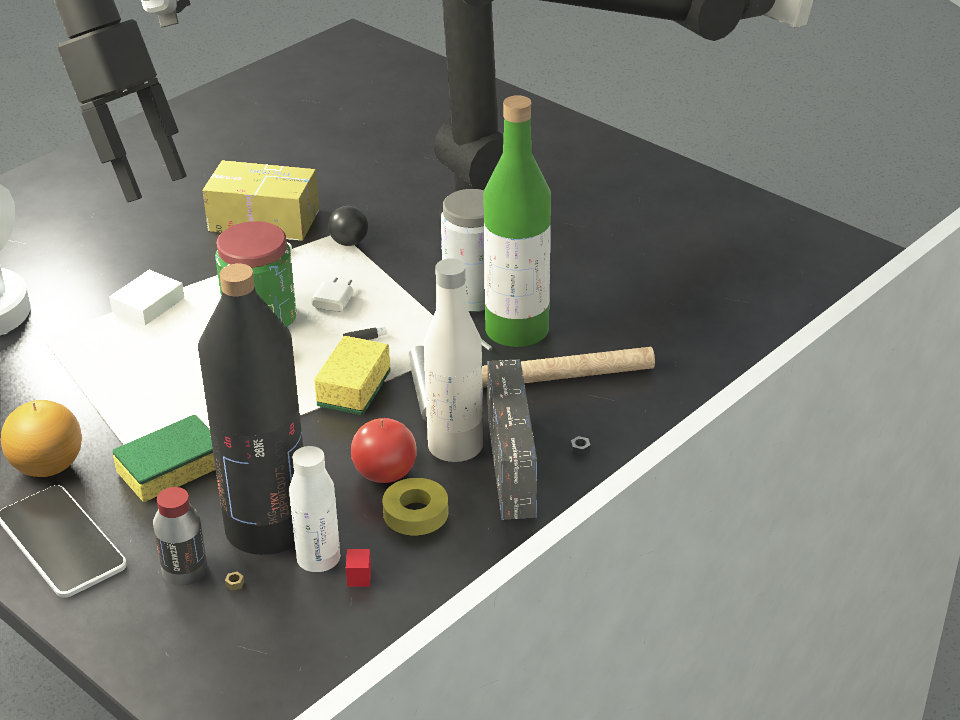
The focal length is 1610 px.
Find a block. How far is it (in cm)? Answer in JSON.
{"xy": [358, 567], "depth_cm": 156.1}
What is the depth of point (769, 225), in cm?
209.3
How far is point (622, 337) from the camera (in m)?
1.900
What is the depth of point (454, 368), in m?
1.648
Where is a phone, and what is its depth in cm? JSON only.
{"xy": [61, 541], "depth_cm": 162.0}
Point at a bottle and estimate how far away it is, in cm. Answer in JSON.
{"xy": [179, 538], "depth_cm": 154.3}
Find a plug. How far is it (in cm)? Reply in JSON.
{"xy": [367, 333], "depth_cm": 189.1}
